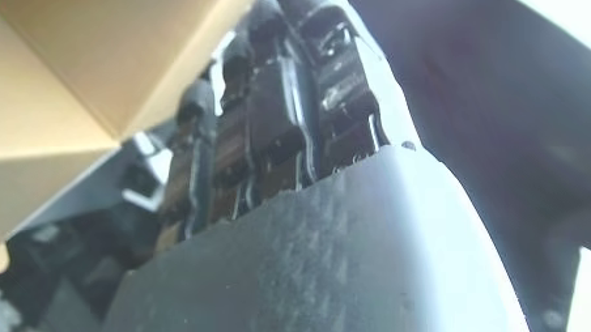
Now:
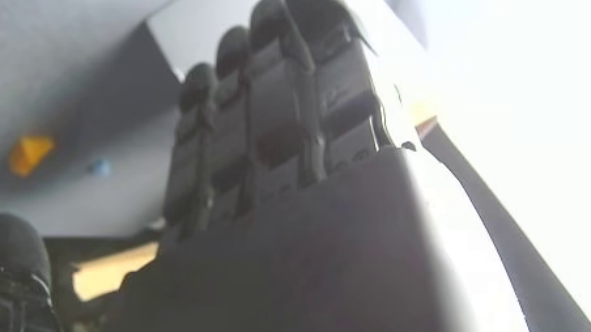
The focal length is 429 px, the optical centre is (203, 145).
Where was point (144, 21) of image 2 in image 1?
out of view
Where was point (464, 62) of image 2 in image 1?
out of view
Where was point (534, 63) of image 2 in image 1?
out of view
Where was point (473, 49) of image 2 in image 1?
out of view
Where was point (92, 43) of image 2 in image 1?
out of view
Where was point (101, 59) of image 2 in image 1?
out of view
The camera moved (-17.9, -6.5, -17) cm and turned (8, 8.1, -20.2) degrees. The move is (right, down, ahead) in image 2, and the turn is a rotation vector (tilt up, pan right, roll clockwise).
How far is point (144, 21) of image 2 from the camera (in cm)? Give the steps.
Same point in image 1: out of view, so can't triangulate
Depth ≈ 33.0 cm
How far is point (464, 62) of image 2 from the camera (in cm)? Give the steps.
Same point in image 1: out of view, so can't triangulate
Depth ≈ 46.8 cm
